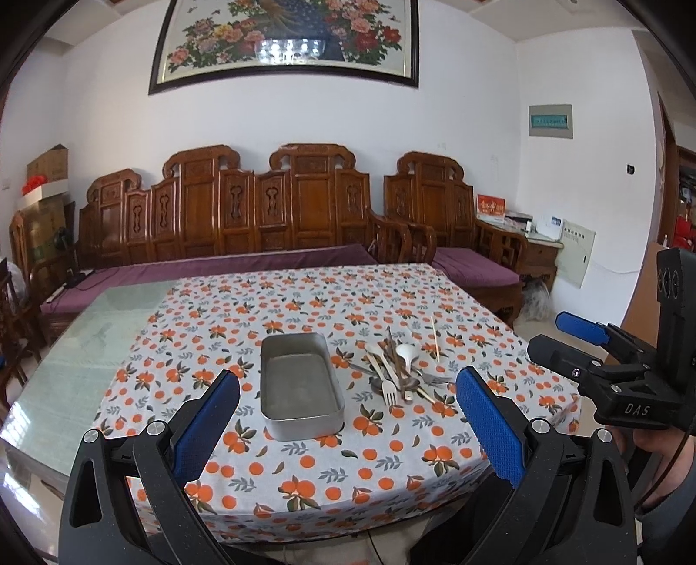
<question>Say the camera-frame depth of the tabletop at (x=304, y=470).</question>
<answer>The camera is 31.2 cm from the tabletop at (x=304, y=470).</answer>
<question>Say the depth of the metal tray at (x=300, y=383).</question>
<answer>The camera is 46.6 cm from the metal tray at (x=300, y=383).</answer>
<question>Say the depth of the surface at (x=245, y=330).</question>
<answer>The camera is 60.9 cm from the surface at (x=245, y=330).</answer>
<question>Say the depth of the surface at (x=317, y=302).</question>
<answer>The camera is 75.6 cm from the surface at (x=317, y=302).</answer>
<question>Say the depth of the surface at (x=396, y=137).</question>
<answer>The camera is 154.3 cm from the surface at (x=396, y=137).</answer>
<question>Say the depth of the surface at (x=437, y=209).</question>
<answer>The camera is 170.7 cm from the surface at (x=437, y=209).</answer>
